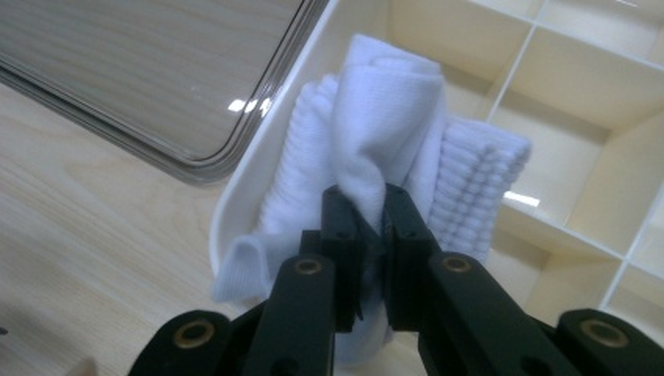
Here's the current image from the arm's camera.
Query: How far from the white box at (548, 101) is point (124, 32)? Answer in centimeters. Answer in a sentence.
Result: Measured point to point, point (124, 32) and the white box at (548, 101) are 23.9 cm apart.
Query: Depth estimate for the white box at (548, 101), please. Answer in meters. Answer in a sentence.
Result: The white box at (548, 101) appears at a camera distance of 0.161 m.
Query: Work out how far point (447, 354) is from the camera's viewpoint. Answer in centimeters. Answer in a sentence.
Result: The range from the camera to point (447, 354) is 6.4 cm.
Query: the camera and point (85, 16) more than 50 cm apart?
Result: Nope
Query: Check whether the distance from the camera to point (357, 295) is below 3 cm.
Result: Nope
